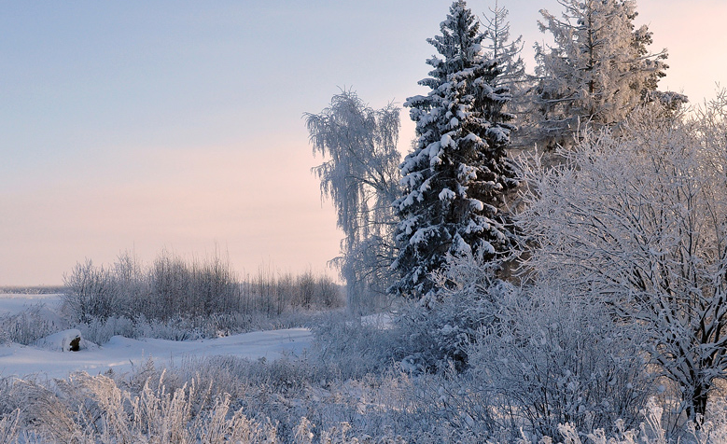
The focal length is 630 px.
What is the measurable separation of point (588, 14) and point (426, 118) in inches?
246

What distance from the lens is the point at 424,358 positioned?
13.0 m

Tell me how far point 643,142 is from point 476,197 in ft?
28.9

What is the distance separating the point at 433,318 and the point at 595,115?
31.4ft

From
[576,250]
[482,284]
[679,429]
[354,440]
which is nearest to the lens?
[354,440]

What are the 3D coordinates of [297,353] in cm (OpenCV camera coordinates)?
(-157, 309, 1494)

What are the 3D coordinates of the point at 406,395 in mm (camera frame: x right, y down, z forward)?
(604, 2444, 8974)

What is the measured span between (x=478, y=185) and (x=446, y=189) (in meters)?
1.35

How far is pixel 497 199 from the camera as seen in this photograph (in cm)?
1972

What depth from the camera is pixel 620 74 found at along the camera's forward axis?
780 inches

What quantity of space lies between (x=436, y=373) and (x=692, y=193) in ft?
19.1

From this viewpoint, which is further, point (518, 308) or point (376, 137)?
point (376, 137)

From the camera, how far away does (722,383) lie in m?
11.3

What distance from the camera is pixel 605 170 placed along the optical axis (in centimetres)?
972

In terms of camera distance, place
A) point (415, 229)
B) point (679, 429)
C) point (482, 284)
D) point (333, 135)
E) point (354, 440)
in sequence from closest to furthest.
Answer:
point (354, 440) → point (679, 429) → point (482, 284) → point (415, 229) → point (333, 135)

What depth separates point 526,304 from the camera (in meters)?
8.39

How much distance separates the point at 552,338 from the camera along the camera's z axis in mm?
7218

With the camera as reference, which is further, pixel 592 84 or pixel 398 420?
pixel 592 84

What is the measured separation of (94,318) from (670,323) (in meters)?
15.9

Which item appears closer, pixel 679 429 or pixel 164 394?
pixel 164 394

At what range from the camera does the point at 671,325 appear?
9.28 m

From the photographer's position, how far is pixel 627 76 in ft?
64.3

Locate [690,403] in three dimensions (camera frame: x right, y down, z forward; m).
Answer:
(4.62, 2.57, 9.05)
